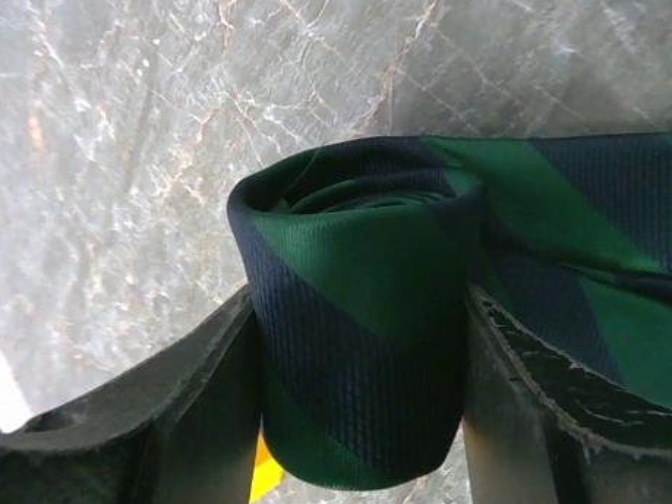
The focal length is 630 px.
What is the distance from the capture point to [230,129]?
0.234 m

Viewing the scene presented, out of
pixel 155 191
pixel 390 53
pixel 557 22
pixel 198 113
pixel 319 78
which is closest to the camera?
pixel 557 22

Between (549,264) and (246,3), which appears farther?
(246,3)

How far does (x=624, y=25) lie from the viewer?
128mm

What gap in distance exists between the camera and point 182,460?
0.266ft

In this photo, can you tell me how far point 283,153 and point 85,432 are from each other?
0.517ft

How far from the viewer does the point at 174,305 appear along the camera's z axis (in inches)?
12.15

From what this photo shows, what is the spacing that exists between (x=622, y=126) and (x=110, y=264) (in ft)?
0.918

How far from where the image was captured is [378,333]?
12.1cm

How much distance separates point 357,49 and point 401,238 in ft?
0.274

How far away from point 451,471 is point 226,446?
126 millimetres

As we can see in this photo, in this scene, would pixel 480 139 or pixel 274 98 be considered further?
pixel 274 98

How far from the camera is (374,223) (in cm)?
11.6

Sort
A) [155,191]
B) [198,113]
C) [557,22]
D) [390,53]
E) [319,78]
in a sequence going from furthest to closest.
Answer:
[155,191], [198,113], [319,78], [390,53], [557,22]

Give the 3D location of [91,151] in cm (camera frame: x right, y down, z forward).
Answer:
(-12.1, -5.0, 31.9)

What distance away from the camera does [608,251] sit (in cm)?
13.9

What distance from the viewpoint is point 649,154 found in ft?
0.419

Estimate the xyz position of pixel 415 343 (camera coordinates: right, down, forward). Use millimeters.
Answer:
(16, 18, 124)

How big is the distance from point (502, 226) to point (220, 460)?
0.088m

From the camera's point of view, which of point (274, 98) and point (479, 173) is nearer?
point (479, 173)

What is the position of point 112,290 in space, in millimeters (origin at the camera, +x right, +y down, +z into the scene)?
(-122, 21, 355)

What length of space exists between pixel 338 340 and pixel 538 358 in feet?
0.126

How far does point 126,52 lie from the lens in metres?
0.267
